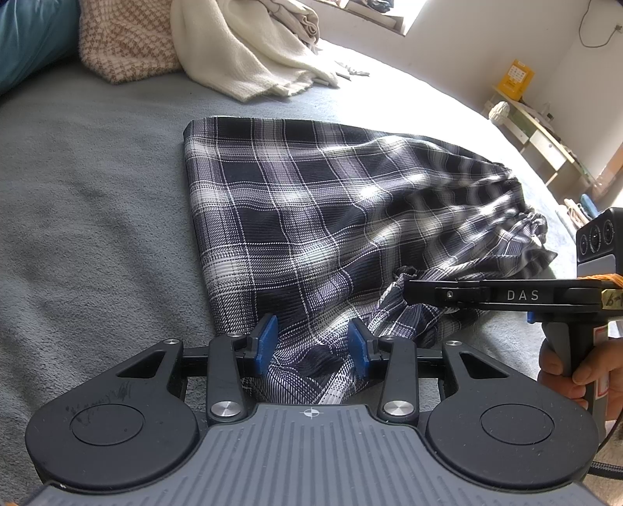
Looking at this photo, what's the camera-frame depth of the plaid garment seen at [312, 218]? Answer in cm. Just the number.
20.8
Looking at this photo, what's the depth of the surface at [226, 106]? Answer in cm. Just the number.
28.7
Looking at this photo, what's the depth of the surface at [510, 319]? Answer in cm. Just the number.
24.3
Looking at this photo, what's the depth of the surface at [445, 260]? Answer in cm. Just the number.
24.7
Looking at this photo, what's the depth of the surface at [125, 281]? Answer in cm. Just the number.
14.4
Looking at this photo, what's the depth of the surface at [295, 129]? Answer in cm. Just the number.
26.0
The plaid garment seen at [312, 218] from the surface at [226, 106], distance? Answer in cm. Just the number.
18.8
